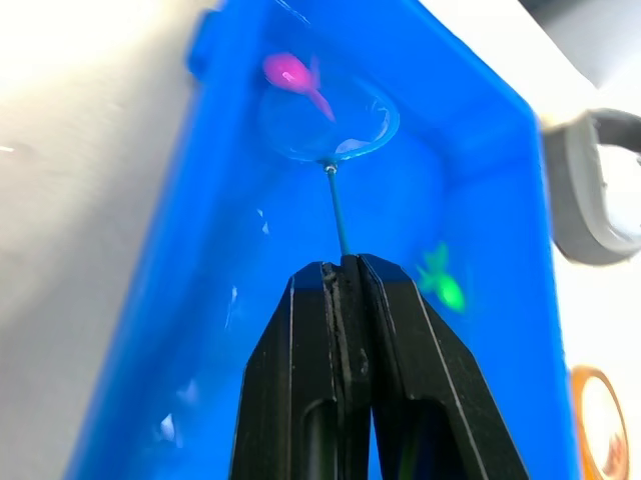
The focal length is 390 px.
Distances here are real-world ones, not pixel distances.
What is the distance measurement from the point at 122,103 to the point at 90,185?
0.134ft

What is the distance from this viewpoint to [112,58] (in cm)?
17.0

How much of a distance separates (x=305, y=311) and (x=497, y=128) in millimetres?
222

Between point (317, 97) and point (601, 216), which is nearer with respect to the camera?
point (317, 97)

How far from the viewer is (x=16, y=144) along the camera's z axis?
0.141 metres

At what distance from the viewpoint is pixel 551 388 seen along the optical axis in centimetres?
18.2

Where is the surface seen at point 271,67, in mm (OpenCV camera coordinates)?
(-24, -82, 190)

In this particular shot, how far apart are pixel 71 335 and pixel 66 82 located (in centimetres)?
10.1

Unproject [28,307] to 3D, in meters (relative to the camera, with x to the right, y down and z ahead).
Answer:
(-0.100, 0.024, 0.132)

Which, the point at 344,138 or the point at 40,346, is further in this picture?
the point at 344,138

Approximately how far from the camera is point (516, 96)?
9.01 inches

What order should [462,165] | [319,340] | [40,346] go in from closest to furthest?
1. [319,340]
2. [40,346]
3. [462,165]

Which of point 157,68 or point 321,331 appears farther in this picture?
point 157,68

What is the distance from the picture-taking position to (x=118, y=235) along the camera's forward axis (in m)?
0.155

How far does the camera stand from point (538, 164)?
21.9 centimetres

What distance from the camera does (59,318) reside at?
0.448 feet

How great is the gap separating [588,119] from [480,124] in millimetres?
192

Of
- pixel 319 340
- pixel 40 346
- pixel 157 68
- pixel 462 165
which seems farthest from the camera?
pixel 462 165

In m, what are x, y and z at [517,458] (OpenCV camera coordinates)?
(0.027, 0.030, 0.053)

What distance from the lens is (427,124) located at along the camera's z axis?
25.4 cm

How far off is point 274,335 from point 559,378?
0.174 m

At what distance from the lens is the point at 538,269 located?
0.667 feet
